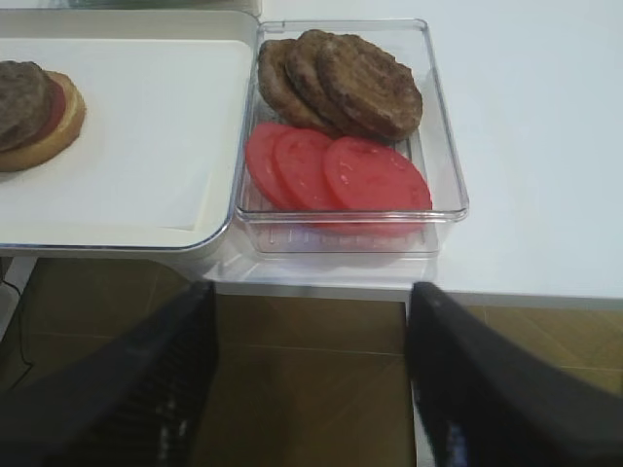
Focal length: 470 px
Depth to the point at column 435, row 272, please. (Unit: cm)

It's 29.9 centimeters away.

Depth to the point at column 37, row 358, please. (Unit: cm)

It's 107.2 centimeters away.

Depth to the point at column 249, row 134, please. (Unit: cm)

It's 31.9 centimeters away.

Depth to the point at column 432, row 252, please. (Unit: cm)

It's 30.3 centimeters away.

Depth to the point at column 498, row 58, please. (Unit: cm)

It's 42.4 centimeters away.

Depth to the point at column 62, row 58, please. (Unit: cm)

It's 42.6 centimeters away.

